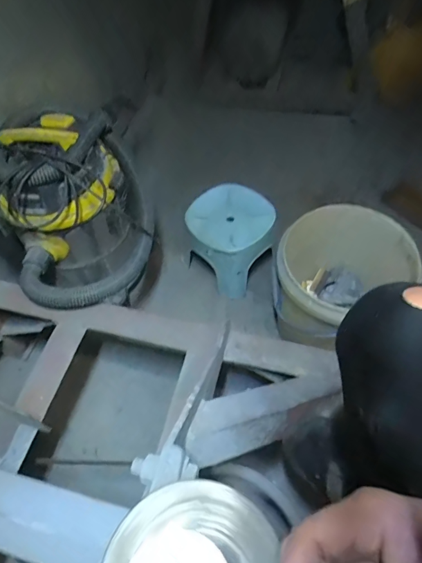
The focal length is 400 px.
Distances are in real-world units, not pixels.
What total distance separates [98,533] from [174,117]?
1433 millimetres

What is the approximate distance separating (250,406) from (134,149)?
4.603 feet

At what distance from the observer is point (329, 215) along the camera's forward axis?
895 millimetres

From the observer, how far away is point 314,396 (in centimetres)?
63.6

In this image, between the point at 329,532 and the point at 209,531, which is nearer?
the point at 329,532

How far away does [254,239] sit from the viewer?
96.2cm

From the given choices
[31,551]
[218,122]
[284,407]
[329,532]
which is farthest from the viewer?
[218,122]

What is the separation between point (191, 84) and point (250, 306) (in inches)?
34.31

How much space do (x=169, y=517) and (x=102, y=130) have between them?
2.478 feet

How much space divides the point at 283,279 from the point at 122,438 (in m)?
0.518

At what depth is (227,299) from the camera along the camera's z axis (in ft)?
3.536

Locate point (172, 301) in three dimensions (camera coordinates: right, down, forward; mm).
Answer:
(-103, 53, 1080)

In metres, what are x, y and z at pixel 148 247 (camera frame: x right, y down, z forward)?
(-0.131, -0.070, 0.840)

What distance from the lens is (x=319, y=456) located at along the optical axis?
1.975 feet

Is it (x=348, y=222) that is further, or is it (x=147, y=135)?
(x=147, y=135)

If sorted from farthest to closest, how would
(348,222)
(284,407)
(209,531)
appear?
1. (348,222)
2. (284,407)
3. (209,531)

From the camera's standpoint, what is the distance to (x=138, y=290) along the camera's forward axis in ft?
3.629

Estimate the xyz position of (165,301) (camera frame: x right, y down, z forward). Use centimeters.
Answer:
(-12.3, 5.5, 108.5)

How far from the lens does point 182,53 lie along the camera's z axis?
1367mm

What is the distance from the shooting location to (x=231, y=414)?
571 millimetres

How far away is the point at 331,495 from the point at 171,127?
4.676 ft

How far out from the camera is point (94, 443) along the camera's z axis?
2.990ft
